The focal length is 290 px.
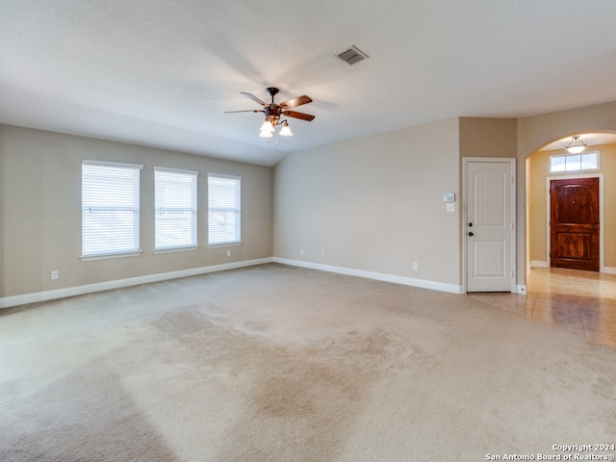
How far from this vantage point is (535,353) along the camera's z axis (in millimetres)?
2676

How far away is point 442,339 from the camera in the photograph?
299cm

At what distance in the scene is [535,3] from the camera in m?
2.11

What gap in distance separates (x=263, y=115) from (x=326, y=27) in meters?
2.35

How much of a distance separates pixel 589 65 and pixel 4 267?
25.2 ft

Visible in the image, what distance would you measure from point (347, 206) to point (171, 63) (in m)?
4.12

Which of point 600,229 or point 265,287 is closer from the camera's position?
point 265,287

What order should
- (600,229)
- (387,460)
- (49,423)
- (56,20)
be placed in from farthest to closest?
(600,229), (56,20), (49,423), (387,460)

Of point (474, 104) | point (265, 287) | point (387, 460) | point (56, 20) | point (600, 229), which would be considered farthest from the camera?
point (600, 229)

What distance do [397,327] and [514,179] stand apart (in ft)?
10.7

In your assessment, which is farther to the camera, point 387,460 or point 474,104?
point 474,104

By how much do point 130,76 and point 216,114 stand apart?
137 centimetres

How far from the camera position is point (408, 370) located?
241cm

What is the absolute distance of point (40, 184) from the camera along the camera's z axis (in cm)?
434

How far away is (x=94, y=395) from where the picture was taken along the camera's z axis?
2092 millimetres

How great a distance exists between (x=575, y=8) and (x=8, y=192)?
6.67m

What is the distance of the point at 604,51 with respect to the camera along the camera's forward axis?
2717mm

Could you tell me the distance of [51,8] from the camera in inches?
83.0

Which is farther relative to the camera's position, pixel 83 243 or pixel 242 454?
pixel 83 243

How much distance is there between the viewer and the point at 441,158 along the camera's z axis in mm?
4828

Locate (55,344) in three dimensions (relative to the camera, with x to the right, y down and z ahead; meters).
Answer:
(-2.57, 1.15, 2.92)

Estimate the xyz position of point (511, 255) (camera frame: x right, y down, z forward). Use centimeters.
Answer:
(331, 40, 465)

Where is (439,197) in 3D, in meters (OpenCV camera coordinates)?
(2.24, -0.57, 4.89)
